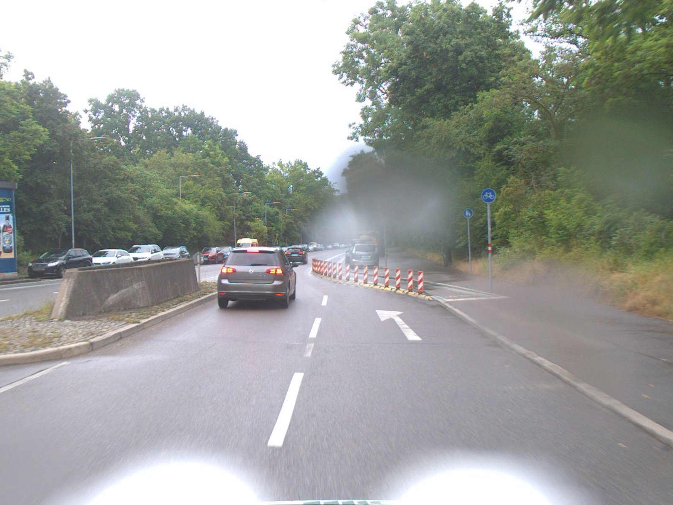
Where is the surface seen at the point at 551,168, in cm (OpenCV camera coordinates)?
(946, -354, 3006)

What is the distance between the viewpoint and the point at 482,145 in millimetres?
36543

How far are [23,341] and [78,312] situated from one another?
2844 millimetres

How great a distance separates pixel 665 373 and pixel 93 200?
43569 mm

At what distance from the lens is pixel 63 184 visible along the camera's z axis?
4393cm

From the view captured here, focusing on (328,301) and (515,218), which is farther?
(515,218)

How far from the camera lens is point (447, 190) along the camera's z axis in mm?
35447

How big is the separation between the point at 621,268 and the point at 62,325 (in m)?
13.1

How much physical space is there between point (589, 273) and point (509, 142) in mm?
17303

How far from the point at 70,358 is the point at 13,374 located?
1.17m

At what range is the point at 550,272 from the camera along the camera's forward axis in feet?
68.7

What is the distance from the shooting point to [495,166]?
125ft

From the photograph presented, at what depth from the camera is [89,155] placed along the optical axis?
50.9m

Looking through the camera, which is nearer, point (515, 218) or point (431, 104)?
point (515, 218)

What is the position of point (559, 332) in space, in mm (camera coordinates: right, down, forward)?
(3797, 1296, 11647)

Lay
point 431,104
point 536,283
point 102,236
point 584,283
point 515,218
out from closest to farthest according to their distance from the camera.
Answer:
1. point 584,283
2. point 536,283
3. point 515,218
4. point 431,104
5. point 102,236

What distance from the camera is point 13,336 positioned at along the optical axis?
32.6 ft

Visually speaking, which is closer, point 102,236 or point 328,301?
point 328,301

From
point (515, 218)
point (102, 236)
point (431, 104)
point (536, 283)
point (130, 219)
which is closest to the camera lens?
point (536, 283)

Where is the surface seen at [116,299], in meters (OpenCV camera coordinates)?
(-4.46, 0.91, 13.68)

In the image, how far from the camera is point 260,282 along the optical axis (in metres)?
15.3

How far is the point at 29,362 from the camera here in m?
8.89

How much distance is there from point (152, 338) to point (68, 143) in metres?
34.0
